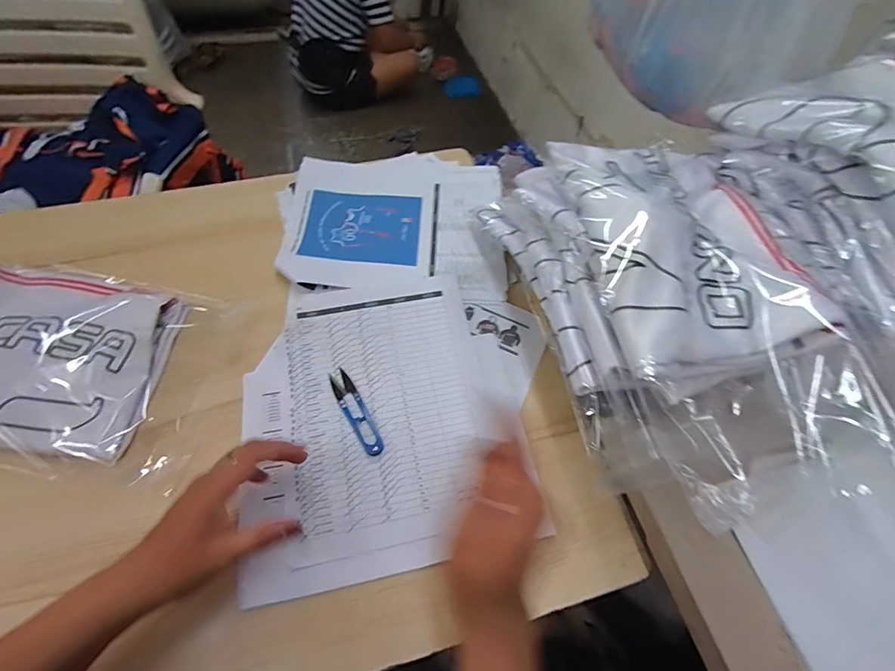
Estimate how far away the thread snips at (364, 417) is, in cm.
44.1
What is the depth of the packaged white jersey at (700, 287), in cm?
37.0
